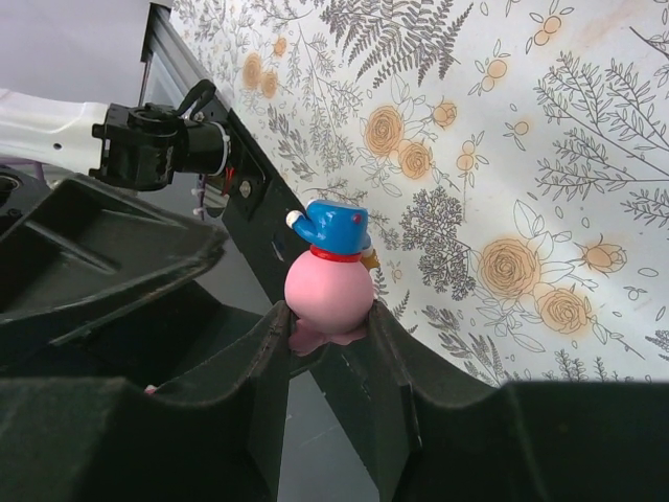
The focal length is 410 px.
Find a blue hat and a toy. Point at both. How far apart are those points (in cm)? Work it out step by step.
Blue hat: pixel (332, 225), depth ≈ 12.8 cm
Toy: pixel (328, 292), depth ≈ 12.6 cm
Gap in the image plane ≈ 2.1 cm
Depth gap = 12.8 - 12.6 = 0.2 cm
Total distance = √(gap in the image plane² + depth gap²) = √(2.1² + 0.2²) = 2.1 cm
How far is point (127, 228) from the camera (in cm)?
13.7
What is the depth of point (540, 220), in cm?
24.9
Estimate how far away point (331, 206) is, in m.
0.129
